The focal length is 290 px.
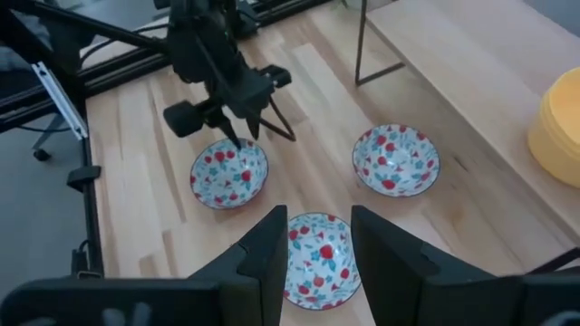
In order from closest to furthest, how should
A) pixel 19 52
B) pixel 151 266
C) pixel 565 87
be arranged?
pixel 565 87
pixel 151 266
pixel 19 52

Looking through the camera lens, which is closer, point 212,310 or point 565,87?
point 212,310

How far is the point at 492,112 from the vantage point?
13.08 inches

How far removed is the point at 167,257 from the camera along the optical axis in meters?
0.45

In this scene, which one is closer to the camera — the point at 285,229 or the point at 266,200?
the point at 285,229

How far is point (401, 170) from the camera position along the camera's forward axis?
45.8 centimetres

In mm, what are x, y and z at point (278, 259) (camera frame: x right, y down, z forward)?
(-3, 26, 80)

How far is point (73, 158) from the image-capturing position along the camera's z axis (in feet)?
5.31

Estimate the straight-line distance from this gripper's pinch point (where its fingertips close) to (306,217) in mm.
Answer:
292

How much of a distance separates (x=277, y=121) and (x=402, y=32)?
0.25 m

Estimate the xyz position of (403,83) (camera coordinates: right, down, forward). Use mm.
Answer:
(213, -153, 554)

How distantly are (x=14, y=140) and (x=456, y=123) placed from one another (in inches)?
90.61

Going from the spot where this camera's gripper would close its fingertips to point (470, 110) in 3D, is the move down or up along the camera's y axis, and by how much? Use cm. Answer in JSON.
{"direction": "up", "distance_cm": 8.2}

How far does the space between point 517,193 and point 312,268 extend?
32.3cm

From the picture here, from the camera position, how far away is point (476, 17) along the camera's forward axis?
0.41 meters

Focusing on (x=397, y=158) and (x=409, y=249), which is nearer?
(x=409, y=249)

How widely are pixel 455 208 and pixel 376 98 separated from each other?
0.24m

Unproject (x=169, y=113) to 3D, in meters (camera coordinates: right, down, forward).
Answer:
(-0.158, -0.066, 0.380)

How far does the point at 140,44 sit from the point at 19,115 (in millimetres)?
299

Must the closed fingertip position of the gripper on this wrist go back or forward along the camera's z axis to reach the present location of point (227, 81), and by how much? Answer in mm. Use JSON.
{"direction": "forward", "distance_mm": 244}

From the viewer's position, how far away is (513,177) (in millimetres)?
303

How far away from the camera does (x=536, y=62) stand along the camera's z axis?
35.8cm

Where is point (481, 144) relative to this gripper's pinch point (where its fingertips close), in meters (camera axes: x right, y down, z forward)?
(0.203, -0.041, 0.217)

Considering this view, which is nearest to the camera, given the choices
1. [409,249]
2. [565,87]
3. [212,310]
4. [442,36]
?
[212,310]

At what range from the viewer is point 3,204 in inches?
60.23

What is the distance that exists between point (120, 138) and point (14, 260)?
4.424 feet

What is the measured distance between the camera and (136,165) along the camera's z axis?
1.760ft
